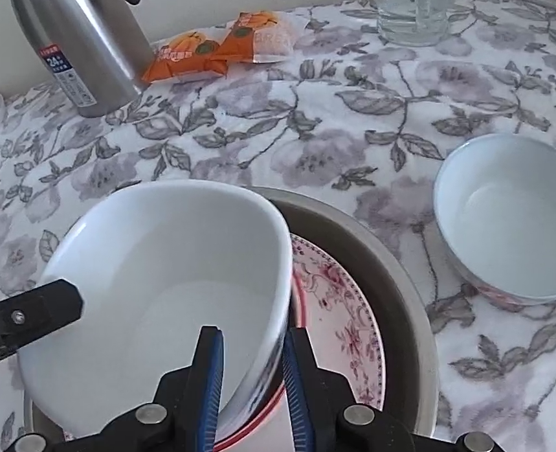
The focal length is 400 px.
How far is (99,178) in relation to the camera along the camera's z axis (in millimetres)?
373

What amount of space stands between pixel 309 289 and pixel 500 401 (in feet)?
0.440

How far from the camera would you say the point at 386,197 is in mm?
284

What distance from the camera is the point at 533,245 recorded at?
21.4cm

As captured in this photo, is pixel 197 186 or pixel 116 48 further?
pixel 116 48

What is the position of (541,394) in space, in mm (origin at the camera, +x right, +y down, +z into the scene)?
(158, 97, 183)

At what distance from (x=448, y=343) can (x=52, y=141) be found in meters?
0.496

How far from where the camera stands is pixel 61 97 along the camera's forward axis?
520mm

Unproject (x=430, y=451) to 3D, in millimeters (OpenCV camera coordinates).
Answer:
(32, 46, 68)

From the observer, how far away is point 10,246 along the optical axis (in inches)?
14.06

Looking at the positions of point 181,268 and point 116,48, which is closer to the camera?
point 181,268

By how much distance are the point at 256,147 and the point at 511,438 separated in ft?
0.971

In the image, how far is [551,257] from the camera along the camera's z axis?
20.5 centimetres

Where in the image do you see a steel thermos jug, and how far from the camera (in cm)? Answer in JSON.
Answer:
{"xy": [74, 17], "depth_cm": 35.0}

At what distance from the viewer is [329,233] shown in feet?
0.703

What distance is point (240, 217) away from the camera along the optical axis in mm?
150

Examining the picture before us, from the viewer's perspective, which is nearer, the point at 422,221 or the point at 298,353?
the point at 298,353

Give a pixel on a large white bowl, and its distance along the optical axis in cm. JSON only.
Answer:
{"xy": [175, 283], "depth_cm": 17.8}

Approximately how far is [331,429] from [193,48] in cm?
42.6

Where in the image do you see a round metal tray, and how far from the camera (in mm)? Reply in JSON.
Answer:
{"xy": [408, 296], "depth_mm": 181}

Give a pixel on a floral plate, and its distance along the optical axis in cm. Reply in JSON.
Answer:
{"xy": [343, 315], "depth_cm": 20.0}
